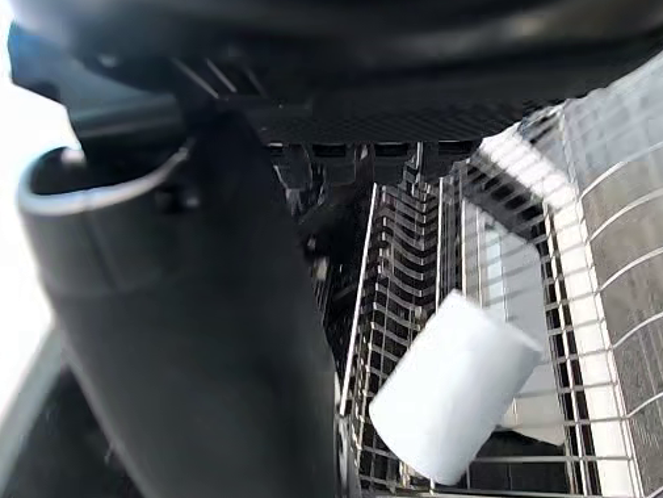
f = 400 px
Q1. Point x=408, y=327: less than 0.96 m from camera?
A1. Yes

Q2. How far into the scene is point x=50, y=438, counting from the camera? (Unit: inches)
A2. 8.9 in

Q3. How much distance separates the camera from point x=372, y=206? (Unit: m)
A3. 0.460 m

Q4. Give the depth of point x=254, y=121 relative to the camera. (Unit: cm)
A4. 6.5 cm

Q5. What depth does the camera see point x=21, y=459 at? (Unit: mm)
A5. 213 mm

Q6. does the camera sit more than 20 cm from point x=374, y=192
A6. Yes

